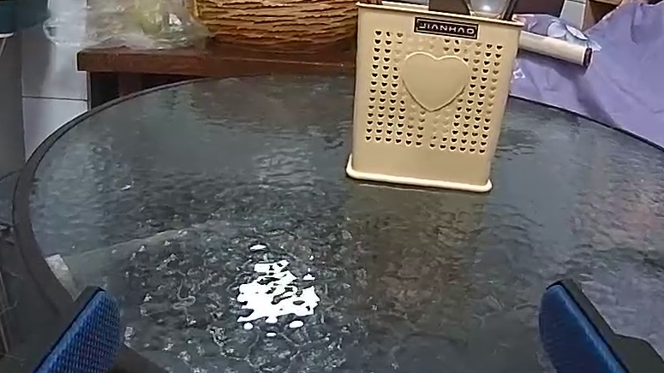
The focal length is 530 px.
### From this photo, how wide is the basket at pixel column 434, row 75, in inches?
About 5.2 in.

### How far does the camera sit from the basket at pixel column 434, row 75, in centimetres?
About 43.4 cm.

